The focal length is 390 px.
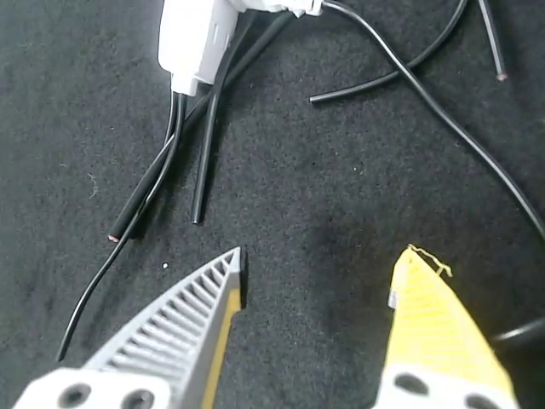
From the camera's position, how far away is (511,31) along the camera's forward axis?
135 millimetres

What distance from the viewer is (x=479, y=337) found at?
0.087m

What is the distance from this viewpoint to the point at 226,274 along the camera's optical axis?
110 millimetres

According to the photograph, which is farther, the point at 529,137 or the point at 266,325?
the point at 266,325

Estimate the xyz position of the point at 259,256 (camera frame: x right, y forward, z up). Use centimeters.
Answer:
(-0.2, 15.6, -2.3)

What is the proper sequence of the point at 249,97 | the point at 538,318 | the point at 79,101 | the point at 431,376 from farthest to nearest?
the point at 79,101 → the point at 249,97 → the point at 538,318 → the point at 431,376

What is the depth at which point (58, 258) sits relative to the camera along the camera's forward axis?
7.76 inches

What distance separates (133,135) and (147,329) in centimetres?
12.5

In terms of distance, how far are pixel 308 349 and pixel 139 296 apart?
8.0cm

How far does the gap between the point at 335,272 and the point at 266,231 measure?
0.105 ft

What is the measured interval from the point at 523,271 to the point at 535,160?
0.036 meters

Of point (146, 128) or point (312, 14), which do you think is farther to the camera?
point (146, 128)

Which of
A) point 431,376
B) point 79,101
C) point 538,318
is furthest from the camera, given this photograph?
point 79,101

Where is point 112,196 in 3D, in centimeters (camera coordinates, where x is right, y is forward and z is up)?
(-7.4, 19.0, 0.2)

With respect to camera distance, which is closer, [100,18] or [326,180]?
[326,180]

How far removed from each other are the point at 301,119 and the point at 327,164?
2.2 centimetres

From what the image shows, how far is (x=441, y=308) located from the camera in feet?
0.310

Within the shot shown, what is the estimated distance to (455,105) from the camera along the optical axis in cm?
13.8

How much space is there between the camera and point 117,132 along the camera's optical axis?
19.6cm

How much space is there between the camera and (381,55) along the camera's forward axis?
15.1 cm

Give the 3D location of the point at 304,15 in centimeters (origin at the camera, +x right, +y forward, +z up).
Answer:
(1.8, 16.7, 7.9)

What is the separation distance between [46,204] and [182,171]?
0.085 m

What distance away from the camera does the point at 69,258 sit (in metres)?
0.194
